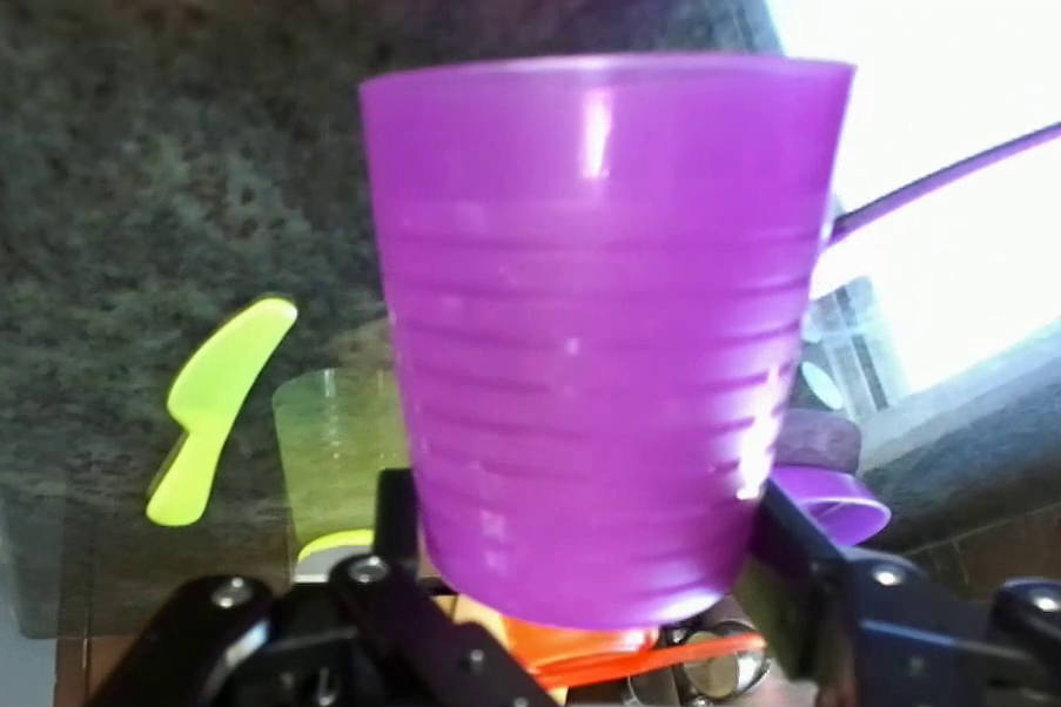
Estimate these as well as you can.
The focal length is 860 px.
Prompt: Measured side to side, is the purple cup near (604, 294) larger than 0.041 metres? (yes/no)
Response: yes

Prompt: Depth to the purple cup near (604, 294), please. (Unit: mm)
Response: The depth is 110 millimetres.

